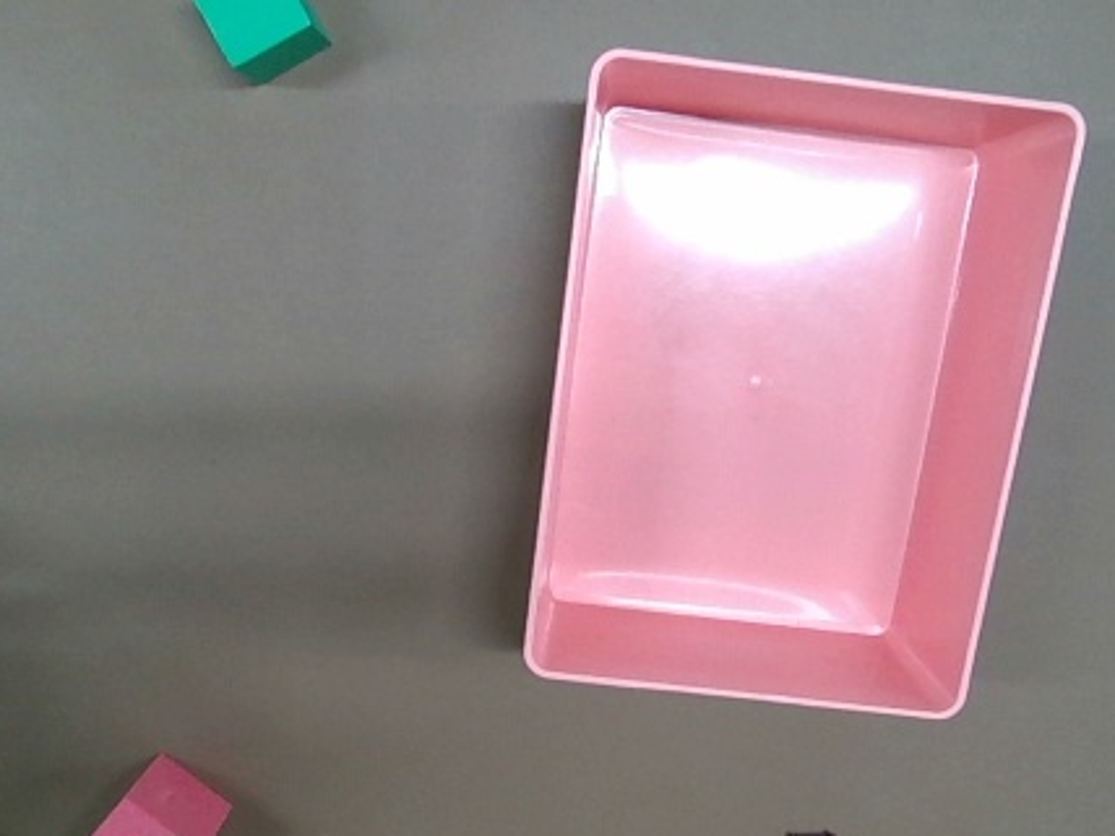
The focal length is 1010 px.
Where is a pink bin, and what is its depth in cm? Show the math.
Location: (1012, 428)
Endpoints: (766, 699), (840, 79)
Size in the image = sqrt((840 - 766)^2 + (699 - 79)^2) = 624 px
Real size ≈ 33.2 cm
Depth = focal length * real size / size in the image = 1010 * 33.2 / 624 = 53.7 cm
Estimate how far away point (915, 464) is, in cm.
62.6
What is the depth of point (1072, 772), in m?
0.673
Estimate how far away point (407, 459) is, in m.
0.630
